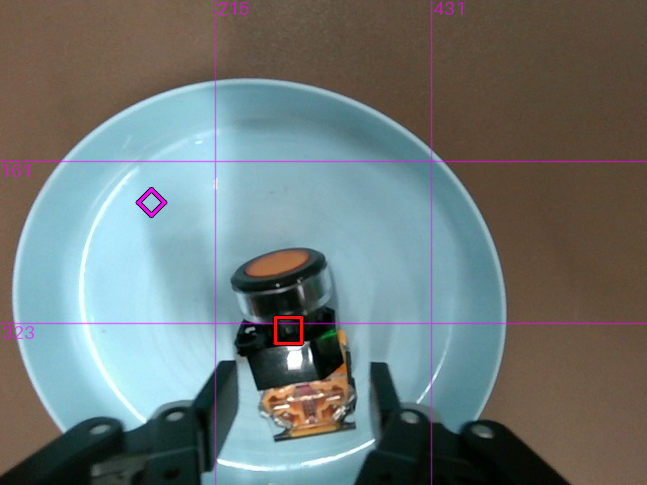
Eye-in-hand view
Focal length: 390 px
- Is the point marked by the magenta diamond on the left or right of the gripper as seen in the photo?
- Left, no doubt.
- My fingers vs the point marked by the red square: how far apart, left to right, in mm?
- Roughly 3mm to the left for the point marked by the red square.
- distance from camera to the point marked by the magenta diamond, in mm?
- Somewhere near 150mm.
